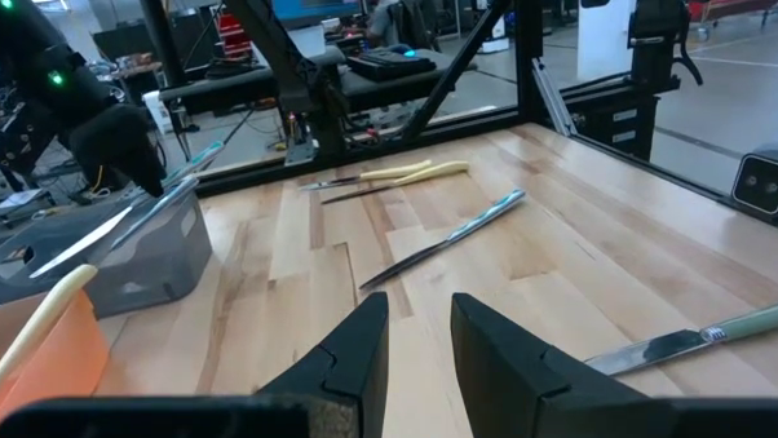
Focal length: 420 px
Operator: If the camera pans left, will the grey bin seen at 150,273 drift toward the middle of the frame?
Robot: yes
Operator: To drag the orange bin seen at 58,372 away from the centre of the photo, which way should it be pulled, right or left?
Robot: left
